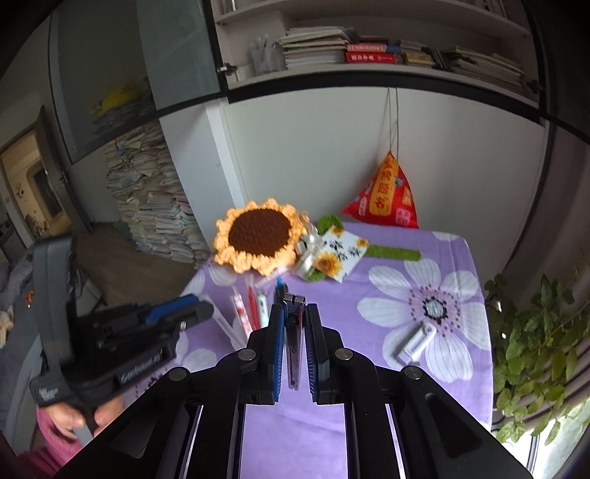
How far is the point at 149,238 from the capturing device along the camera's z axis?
1362mm

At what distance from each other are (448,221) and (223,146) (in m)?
0.795

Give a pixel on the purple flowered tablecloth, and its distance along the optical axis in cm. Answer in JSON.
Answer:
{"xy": [368, 338], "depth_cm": 31.3}

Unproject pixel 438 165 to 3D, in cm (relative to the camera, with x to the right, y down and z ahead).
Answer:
(42.0, -25.1, 52.6)

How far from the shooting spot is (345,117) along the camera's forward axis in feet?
1.754

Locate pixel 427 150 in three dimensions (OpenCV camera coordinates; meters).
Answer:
(0.379, -0.286, 0.511)

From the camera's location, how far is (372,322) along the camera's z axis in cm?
33.2

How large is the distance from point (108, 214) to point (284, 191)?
2559 mm

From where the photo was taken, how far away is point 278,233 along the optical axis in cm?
44.3

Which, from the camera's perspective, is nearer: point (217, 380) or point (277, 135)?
point (217, 380)

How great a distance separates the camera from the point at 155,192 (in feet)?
3.400

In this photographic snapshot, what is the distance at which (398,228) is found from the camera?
48.4 centimetres

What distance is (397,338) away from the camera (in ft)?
0.988

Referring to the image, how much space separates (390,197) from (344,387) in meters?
0.527

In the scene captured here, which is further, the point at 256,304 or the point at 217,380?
the point at 256,304

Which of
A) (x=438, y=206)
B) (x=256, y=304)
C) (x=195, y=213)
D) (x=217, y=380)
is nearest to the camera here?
(x=217, y=380)

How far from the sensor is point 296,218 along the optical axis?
18.95 inches

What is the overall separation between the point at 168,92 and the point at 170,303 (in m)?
0.747
